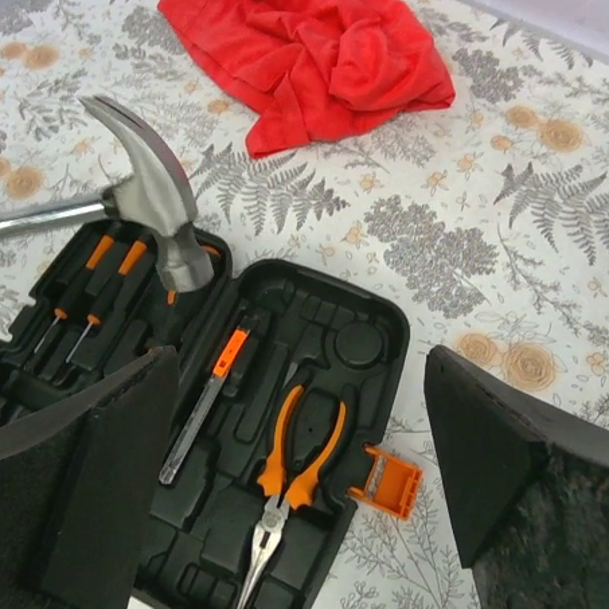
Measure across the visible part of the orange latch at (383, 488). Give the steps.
Actual span ~ 3.7 cm
Edges: (375, 507), (397, 458)
Apparent span = sqrt((397 - 375)**2 + (507 - 458)**2) = 54 px
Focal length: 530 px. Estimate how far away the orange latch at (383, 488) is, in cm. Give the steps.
Distance from the camera = focal length * actual span / apparent span = 530 * 3.7 / 54 = 36.3 cm
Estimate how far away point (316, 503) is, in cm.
34.9
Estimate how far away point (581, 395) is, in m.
0.390
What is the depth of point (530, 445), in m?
0.079
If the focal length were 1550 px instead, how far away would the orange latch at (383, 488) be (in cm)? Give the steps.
Distance from the camera = focal length * actual span / apparent span = 1550 * 3.7 / 54 = 106.2 cm
